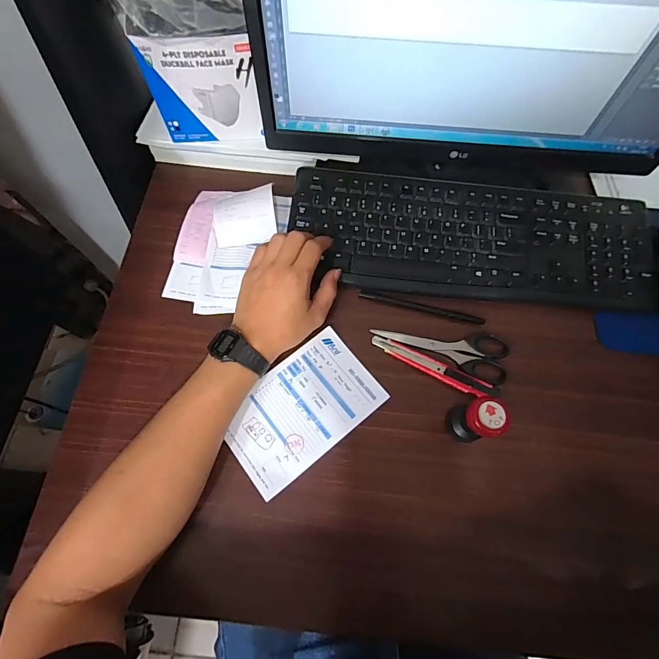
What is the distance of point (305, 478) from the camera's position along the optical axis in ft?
1.186

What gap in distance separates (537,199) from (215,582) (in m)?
0.549

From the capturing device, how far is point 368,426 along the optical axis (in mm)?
379

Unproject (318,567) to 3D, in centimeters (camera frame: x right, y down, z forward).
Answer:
(-1.1, 23.5, 35.3)

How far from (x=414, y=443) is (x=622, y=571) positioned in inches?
8.73

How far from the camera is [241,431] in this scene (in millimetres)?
376

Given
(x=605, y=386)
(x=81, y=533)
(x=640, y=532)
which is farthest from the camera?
(x=605, y=386)

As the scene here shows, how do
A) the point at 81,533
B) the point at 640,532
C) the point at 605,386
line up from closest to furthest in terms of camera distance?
the point at 81,533 < the point at 640,532 < the point at 605,386

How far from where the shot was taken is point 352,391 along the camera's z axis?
393mm

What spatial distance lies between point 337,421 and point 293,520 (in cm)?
10.4

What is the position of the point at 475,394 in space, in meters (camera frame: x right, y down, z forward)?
(0.156, 0.070, 0.385)

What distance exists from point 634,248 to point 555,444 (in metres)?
0.260

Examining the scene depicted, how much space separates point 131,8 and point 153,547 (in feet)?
1.536

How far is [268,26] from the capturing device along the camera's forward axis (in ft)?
1.010

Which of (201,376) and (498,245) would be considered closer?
(201,376)

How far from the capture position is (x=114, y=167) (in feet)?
1.642

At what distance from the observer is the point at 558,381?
0.407 metres

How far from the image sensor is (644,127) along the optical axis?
0.361 metres

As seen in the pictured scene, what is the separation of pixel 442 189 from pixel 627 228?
0.230 metres

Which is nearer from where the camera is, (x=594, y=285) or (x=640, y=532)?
(x=640, y=532)

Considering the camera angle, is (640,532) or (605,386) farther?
(605,386)

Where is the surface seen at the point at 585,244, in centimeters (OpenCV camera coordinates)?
(31.0, -10.3, 43.5)

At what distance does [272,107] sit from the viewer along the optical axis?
1.224 feet
